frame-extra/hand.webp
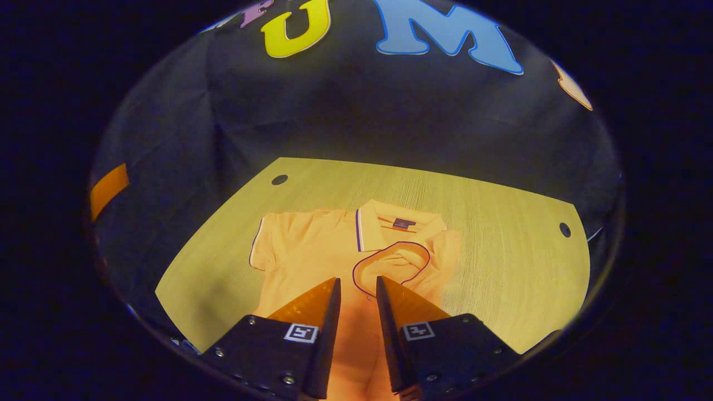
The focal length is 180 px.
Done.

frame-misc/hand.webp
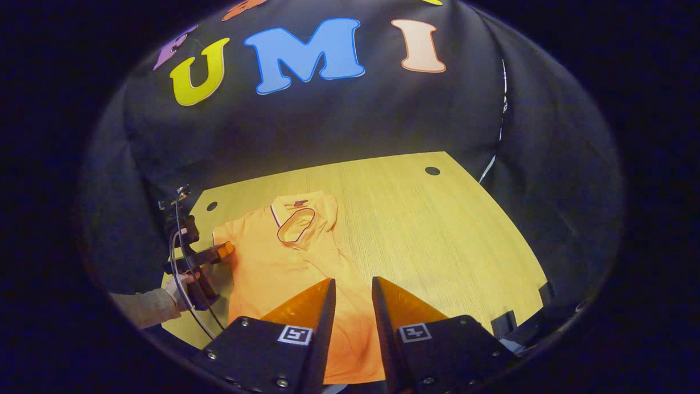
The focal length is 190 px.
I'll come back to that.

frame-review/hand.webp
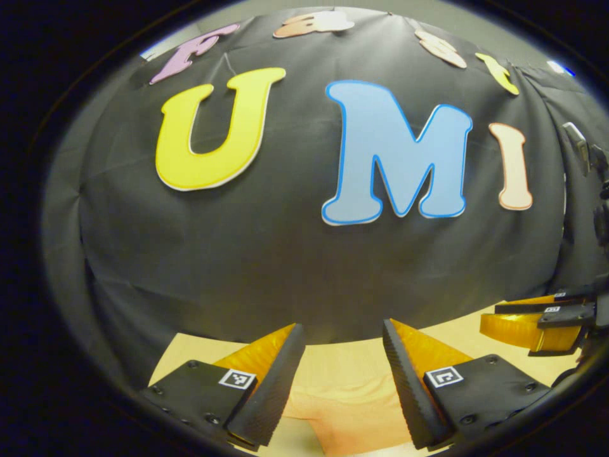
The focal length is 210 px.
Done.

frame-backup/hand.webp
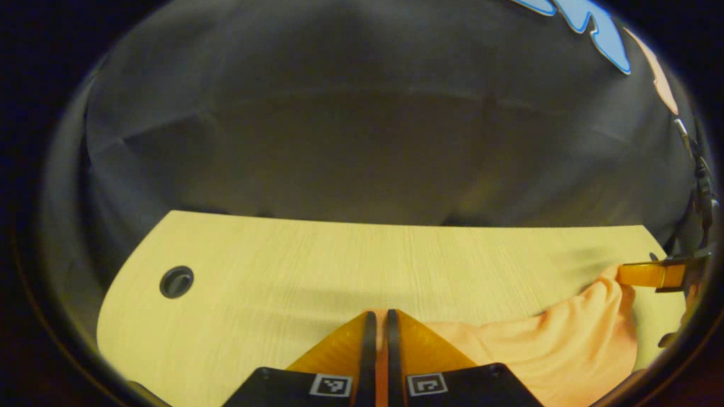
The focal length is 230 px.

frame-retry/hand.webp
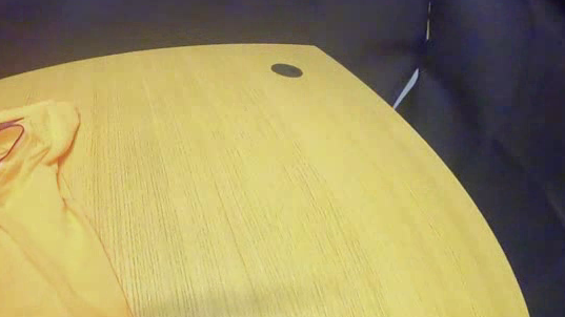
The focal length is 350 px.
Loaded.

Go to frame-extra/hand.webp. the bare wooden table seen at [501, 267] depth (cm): 21.1
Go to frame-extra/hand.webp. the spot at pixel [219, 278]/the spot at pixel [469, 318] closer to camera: spot at pixel [469, 318]
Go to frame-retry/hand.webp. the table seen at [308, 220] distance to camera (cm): 31.6
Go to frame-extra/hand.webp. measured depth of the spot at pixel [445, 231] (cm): 26.6
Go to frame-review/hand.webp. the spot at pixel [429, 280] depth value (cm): 42.3
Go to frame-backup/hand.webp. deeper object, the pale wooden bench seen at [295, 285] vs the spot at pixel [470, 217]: spot at pixel [470, 217]
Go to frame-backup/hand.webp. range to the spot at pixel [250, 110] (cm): 22.6
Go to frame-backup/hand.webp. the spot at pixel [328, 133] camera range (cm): 24.3
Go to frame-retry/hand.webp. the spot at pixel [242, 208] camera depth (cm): 31.2
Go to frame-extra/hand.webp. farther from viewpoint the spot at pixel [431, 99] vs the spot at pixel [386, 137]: spot at pixel [386, 137]
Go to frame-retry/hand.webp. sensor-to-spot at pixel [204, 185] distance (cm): 32.7
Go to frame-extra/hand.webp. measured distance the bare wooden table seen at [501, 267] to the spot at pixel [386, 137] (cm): 43.6
